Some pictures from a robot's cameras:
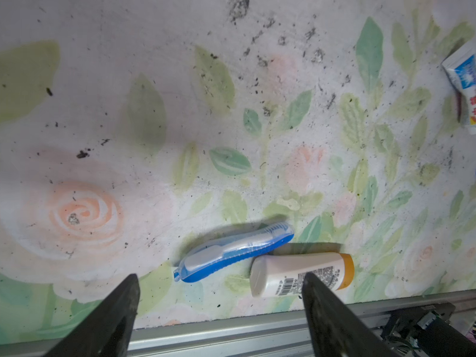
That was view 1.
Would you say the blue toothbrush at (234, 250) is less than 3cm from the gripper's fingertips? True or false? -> false
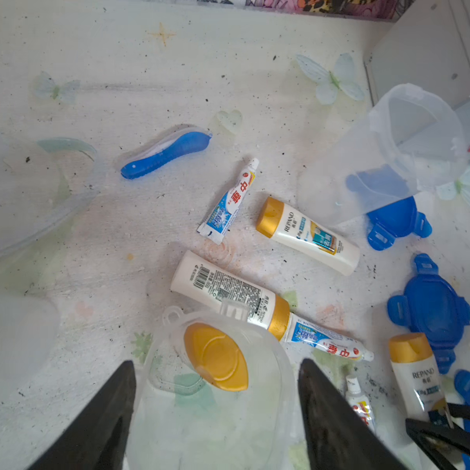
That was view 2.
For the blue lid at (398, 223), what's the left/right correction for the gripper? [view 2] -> 22.9cm right, more or less.
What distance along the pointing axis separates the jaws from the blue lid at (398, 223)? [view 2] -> Around 24.1cm to go.
